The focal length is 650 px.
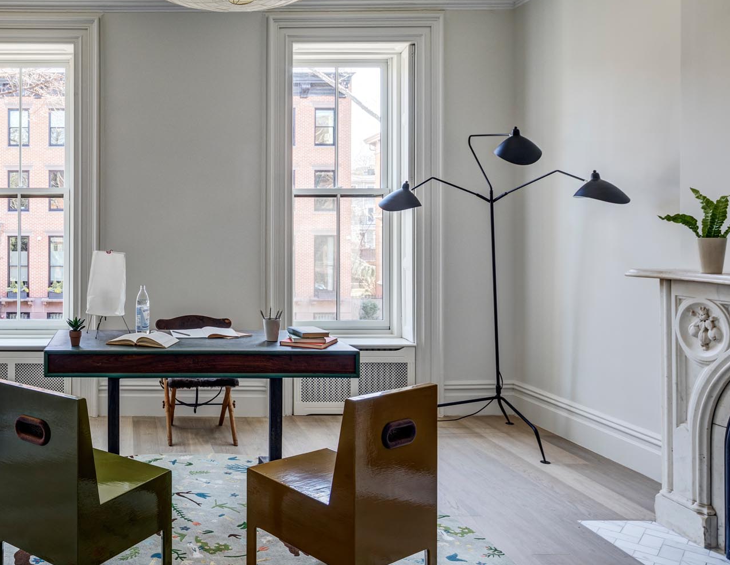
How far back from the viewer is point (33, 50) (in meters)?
4.50

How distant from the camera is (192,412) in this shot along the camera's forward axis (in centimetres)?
462

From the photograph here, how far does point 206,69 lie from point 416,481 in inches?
134

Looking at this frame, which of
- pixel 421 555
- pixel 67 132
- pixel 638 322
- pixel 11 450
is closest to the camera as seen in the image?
pixel 11 450

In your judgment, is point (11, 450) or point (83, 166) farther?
point (83, 166)

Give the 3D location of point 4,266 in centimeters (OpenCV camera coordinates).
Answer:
(-275, -12, 468)

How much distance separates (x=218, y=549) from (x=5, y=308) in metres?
3.05

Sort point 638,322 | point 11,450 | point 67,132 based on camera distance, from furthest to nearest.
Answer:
1. point 67,132
2. point 638,322
3. point 11,450

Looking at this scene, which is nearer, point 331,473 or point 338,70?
point 331,473

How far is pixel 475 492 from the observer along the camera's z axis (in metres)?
3.50

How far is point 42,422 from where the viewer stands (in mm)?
1997

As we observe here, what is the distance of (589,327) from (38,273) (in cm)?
390

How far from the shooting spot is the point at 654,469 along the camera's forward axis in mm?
3772

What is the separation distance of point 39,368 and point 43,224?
108 cm

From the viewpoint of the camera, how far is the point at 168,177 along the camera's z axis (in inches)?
178

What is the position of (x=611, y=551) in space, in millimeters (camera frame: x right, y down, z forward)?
(1014, 1116, 2926)

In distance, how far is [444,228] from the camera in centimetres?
483

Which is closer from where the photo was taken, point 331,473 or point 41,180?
point 331,473

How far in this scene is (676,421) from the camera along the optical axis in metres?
3.10

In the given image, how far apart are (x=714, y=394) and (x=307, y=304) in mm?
2793

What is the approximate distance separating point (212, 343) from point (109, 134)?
212 cm

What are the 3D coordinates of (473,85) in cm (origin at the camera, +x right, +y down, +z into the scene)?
(79, -146, 481)

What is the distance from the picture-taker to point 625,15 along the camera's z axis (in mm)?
3813
